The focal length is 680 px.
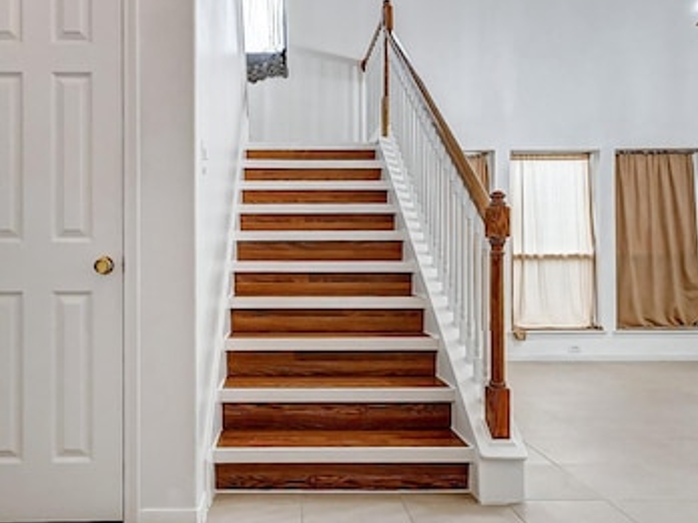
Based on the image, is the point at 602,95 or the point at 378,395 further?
the point at 602,95

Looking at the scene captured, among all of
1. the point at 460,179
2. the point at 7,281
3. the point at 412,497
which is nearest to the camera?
the point at 7,281

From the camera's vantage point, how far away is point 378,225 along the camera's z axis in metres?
4.40

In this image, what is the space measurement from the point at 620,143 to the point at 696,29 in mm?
1400

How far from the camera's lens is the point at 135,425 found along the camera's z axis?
2.29 meters

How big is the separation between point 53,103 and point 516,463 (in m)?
2.17

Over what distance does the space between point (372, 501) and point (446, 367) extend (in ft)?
2.50

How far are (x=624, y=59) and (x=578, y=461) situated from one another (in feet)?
17.0

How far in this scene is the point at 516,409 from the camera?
459 centimetres

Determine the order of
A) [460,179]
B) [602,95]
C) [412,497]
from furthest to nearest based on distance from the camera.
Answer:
[602,95], [460,179], [412,497]

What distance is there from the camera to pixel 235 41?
15.7ft

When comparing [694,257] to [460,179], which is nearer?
[460,179]

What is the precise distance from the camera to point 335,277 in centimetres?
388

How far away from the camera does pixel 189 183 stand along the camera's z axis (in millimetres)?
2340

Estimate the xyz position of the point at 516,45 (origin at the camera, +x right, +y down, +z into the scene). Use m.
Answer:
(1.66, -2.20, 7.23)

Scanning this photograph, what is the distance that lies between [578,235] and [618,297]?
0.72 meters

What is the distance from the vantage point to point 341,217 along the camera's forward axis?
4.42 m

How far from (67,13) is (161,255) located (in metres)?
0.92

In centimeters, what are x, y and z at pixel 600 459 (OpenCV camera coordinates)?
(117, 94, 342)

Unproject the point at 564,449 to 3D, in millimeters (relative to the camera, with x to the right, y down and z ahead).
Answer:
(1057, 943, 3599)

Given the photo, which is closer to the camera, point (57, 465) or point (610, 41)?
point (57, 465)

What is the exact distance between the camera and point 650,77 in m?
7.30

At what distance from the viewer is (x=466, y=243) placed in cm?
324
